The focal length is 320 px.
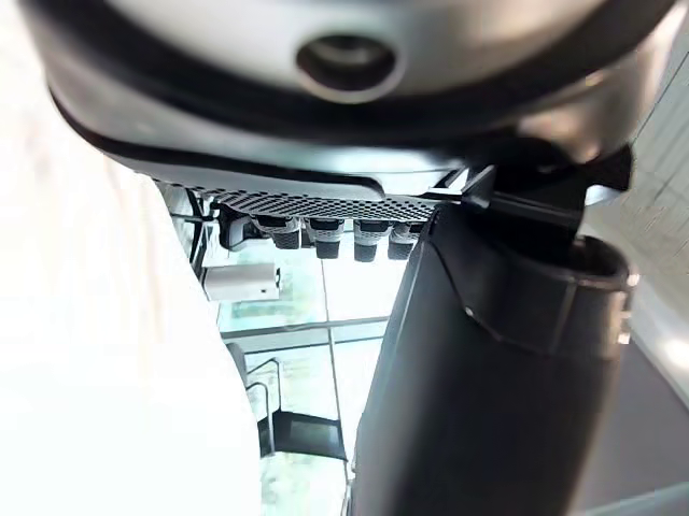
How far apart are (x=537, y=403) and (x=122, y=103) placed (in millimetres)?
80

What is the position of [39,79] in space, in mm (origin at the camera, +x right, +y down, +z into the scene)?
(-237, -148, 233)

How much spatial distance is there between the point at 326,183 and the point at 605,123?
0.04 meters

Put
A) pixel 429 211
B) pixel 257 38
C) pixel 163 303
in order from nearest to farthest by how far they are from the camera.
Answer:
pixel 257 38 < pixel 429 211 < pixel 163 303

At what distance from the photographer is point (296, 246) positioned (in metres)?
0.15

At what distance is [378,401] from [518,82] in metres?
0.06

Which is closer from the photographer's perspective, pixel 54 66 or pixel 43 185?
pixel 54 66

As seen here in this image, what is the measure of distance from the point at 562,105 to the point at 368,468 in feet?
0.25

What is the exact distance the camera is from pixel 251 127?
50 mm

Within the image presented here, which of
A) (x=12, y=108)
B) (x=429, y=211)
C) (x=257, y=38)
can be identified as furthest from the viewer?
(x=12, y=108)

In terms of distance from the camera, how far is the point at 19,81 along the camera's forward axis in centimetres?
21.3

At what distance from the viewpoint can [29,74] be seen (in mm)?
223

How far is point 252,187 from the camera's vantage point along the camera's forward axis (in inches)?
2.78

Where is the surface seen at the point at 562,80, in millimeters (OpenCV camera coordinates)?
(26, -25, 41)

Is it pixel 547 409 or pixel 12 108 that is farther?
pixel 12 108

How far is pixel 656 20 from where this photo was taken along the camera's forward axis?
3.7 centimetres

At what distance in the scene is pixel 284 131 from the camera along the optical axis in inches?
1.95

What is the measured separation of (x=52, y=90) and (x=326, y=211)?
0.187 ft

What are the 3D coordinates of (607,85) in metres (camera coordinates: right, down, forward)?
(0.033, -0.025, 0.042)

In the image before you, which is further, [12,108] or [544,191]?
[12,108]

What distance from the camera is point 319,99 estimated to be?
0.05 meters

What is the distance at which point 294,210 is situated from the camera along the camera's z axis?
90 mm

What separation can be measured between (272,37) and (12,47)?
30.9 cm
